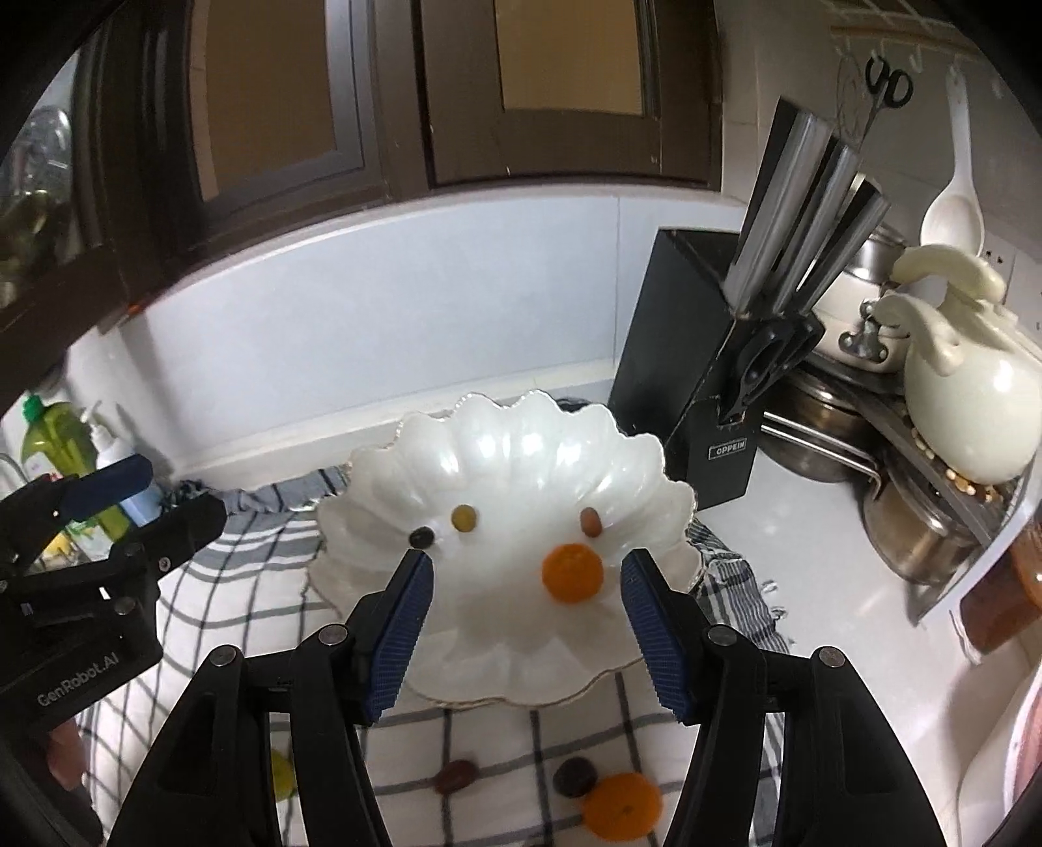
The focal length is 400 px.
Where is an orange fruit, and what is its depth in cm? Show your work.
Pixel: (573, 571)
Opposite edges: (542, 573), (603, 573)
Size in the image = 603 − 542 = 61 px
True size ≈ 4.3 cm
Depth = focal length × true size / size in the image = 400 × 4.3 / 61 = 28.2 cm
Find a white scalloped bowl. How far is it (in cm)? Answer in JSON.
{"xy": [529, 462], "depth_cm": 37.4}
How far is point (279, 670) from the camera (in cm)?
6.4
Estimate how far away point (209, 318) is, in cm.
28.9
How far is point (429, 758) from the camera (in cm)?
20.0
